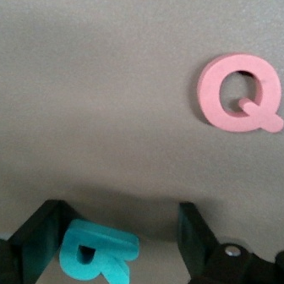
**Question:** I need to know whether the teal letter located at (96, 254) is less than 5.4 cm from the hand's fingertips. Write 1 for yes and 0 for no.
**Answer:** 1

